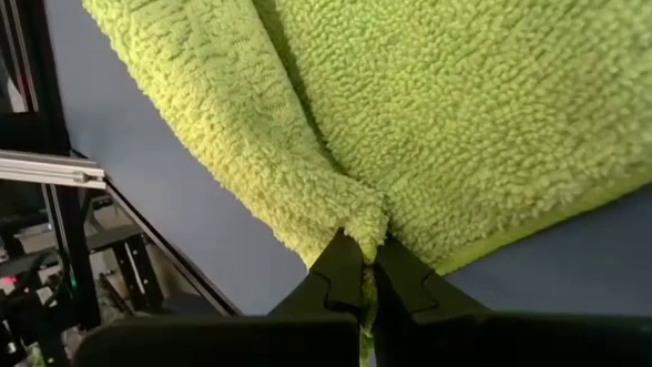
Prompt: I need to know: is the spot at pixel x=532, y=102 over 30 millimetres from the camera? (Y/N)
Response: Y

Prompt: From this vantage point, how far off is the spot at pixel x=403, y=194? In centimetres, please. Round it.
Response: 10 centimetres

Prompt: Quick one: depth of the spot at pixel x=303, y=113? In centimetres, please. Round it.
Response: 11 centimetres

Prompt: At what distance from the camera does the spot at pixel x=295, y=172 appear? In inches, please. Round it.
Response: 4 inches

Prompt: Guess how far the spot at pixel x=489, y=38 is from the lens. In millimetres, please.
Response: 72 millimetres

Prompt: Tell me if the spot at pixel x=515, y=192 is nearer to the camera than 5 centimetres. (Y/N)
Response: N

